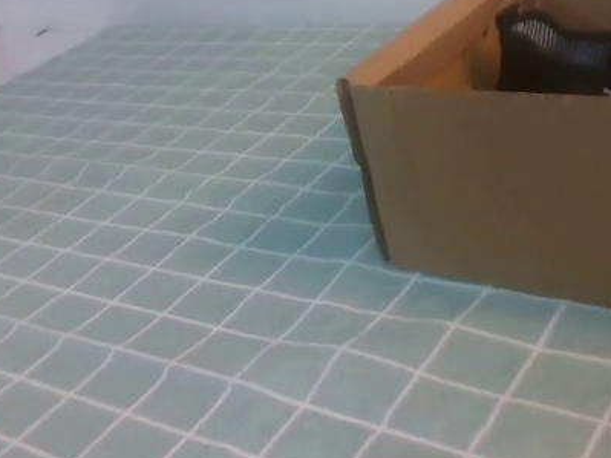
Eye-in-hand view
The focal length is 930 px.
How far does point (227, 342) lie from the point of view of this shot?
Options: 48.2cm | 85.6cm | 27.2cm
48.2cm
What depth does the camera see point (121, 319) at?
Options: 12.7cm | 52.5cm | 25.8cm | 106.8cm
52.5cm
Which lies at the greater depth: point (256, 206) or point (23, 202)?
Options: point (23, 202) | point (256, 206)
point (23, 202)
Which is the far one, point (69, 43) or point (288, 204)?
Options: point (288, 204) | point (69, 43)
point (69, 43)
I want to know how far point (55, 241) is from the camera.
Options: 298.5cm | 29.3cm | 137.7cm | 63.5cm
63.5cm
